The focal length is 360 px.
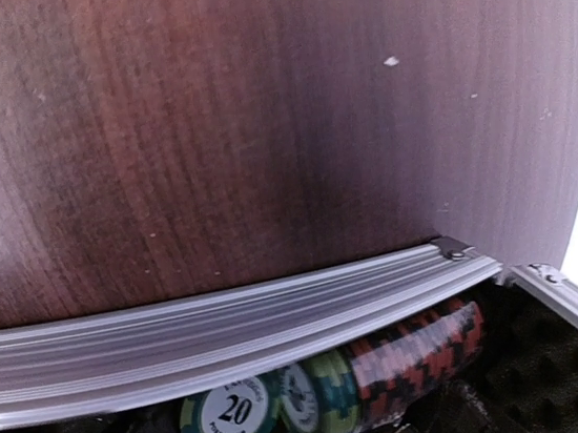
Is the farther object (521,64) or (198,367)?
(521,64)

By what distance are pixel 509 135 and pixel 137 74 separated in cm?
17.4

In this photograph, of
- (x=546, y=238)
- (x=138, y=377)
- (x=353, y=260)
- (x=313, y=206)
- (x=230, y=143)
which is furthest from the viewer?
(x=546, y=238)

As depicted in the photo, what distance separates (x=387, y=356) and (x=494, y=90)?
0.414 ft

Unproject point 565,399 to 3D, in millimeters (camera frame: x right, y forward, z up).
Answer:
(120, 108, -81)

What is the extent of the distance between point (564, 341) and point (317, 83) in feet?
0.470

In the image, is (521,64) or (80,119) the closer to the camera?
(80,119)

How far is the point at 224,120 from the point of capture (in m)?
0.086

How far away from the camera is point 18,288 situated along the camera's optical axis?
7.2cm

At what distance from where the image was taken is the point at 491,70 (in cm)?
13.2

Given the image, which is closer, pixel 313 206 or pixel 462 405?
pixel 462 405

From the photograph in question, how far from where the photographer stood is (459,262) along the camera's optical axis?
132mm

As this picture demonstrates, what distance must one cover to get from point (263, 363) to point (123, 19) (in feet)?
0.275

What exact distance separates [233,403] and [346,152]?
0.083 m

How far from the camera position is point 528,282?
122mm

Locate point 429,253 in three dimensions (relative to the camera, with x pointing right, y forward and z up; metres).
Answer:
(0.058, 0.139, -0.016)

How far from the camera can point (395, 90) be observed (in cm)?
10.9

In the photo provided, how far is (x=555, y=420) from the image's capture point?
0.111 m

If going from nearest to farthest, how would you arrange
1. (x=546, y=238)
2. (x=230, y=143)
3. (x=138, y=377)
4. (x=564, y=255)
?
(x=138, y=377)
(x=230, y=143)
(x=546, y=238)
(x=564, y=255)

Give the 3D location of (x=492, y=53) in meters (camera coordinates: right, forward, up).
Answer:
(0.090, 0.129, 0.073)

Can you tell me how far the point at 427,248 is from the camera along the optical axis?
143 mm

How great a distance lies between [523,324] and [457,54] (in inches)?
4.82

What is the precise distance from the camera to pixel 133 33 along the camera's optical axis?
66 mm
